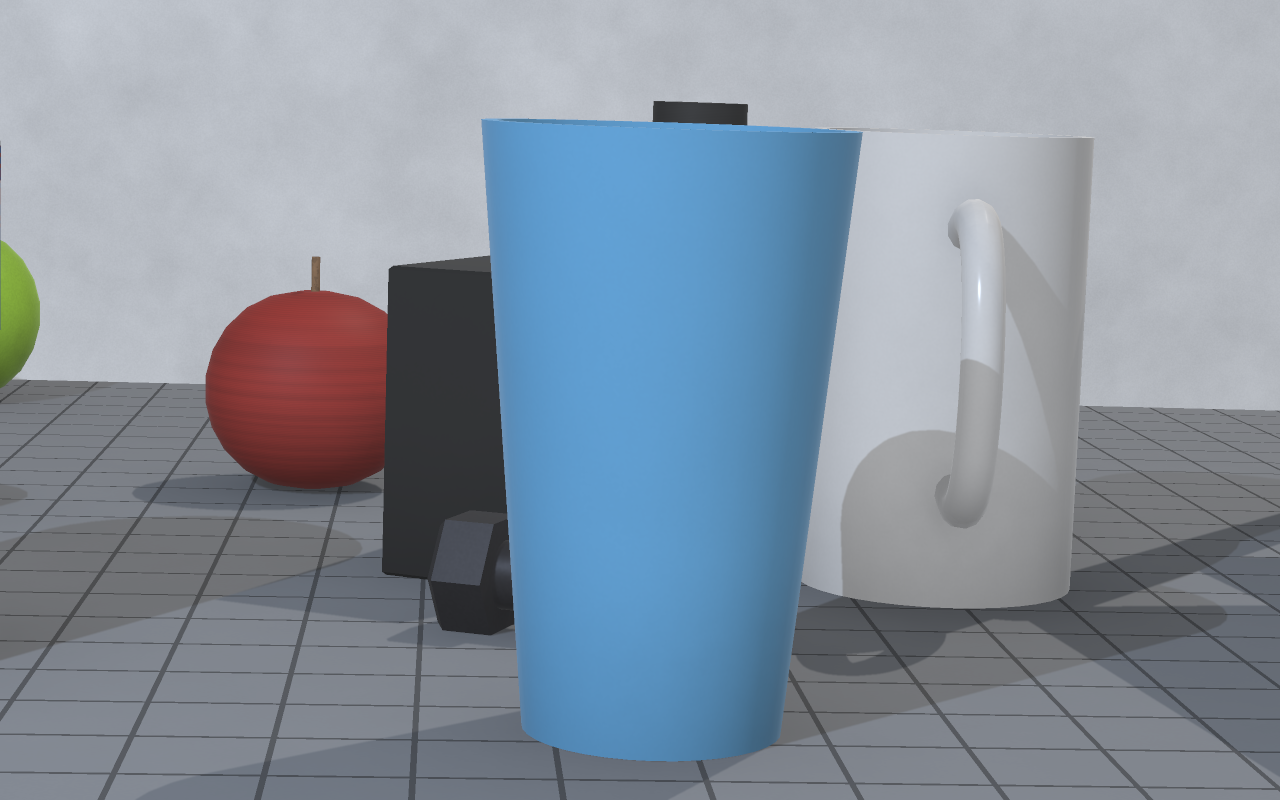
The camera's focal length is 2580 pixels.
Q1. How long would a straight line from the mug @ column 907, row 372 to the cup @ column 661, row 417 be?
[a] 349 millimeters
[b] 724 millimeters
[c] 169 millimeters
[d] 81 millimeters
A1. c

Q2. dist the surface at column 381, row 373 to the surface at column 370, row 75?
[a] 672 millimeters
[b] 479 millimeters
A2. b

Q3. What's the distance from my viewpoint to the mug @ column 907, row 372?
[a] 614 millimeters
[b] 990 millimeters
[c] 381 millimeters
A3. a

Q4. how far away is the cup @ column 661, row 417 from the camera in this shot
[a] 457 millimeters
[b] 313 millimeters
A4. a

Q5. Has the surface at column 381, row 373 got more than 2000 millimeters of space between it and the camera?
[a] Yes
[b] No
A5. b

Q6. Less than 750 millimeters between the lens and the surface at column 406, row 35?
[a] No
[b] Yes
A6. a

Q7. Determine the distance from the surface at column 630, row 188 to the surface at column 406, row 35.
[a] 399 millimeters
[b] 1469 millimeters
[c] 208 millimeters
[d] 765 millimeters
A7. d

